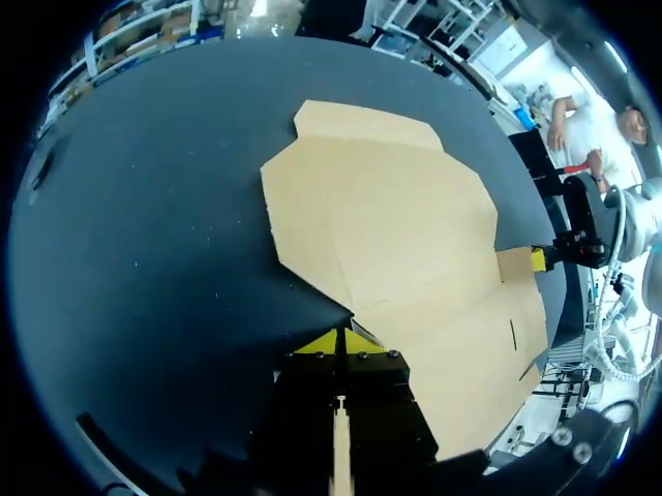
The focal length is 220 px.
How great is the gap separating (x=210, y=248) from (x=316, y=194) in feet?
0.261

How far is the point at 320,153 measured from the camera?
16.0 centimetres

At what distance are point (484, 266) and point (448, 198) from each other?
0.082 metres

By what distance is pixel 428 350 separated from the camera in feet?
0.480

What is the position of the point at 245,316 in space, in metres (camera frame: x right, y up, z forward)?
(-0.054, -0.035, 0.112)

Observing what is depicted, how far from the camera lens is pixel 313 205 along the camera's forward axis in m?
0.145

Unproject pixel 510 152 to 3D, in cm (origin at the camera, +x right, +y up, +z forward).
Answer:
(44.8, 27.1, 39.4)

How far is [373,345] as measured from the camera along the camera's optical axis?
0.093 metres

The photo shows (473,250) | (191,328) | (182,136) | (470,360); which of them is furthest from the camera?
(473,250)

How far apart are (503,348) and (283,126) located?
1.050 ft

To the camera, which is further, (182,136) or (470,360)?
(470,360)

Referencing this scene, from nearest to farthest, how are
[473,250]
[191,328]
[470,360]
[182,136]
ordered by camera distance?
[191,328] < [182,136] < [470,360] < [473,250]

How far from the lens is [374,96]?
0.725ft

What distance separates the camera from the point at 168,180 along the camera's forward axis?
0.371 ft

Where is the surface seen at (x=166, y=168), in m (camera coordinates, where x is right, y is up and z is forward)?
(-0.130, 0.064, 0.114)

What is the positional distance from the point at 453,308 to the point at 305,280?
12.7cm

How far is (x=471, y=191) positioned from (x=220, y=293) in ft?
0.907

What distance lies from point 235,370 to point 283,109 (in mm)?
212

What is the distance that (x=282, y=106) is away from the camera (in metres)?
0.165

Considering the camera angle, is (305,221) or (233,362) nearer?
(233,362)

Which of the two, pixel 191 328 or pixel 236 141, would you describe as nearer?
pixel 191 328

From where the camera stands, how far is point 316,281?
130 millimetres

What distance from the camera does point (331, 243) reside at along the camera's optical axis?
14.2cm
